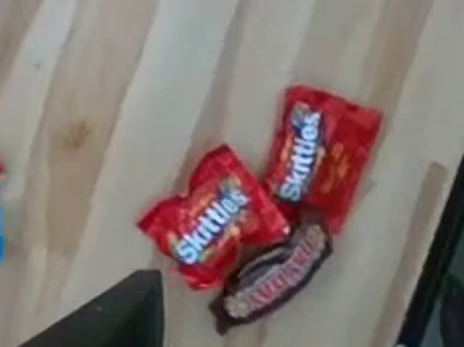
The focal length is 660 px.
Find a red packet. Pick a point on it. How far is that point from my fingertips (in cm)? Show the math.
Where the fingertips would meet: pixel (306, 300), depth ≈ 11.0 cm
Red packet: pixel (224, 218), depth ≈ 38.0 cm
Ahead = object depth − fingertip depth = 38.0 − 11.0 = 27.0 cm
Right of the fingertips ≈ -2.2 cm
Down from the fingertips ≈ 0.0 cm
Straight-line distance = √(ahead² + right² + down²) = √(27.0² + (-2.2)² + 0.0²) = 27.1 cm
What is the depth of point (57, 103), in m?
0.368
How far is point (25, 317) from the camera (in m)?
0.381
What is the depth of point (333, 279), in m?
0.439
